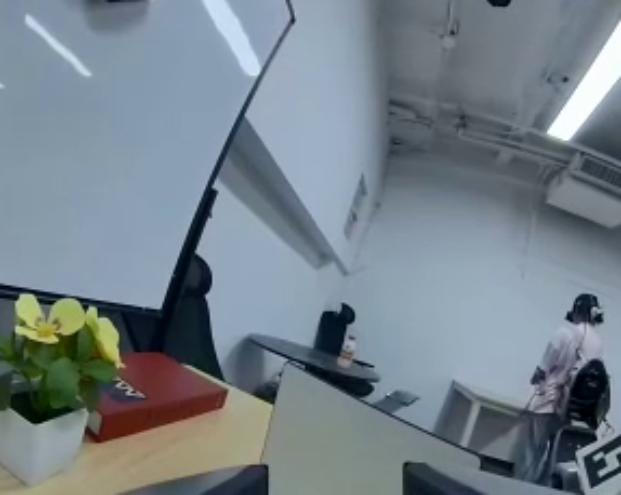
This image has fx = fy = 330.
Q: Could you estimate how far the point at <392, 156> is from the camera?
A: 3.80 m
Q: Could you estimate how far the point at <500, 282> is from the camera?
A: 3.11 m
Q: Could you estimate how far the point at <267, 249> is from the camera?
A: 1.86 m
Q: Could you estimate how far the point at <600, 279> is from the camera?
A: 2.82 m
Q: Could you estimate how far the point at <509, 37> is from the camera?
A: 2.06 m
Q: Could you estimate how far the point at <448, 135> is from the camera?
A: 3.34 m
Q: Camera-to-point at <156, 234> range?
A: 0.67 m
Q: Using depth, how far is the point at <392, 156> from the point at <500, 282>?
A: 1.90 m
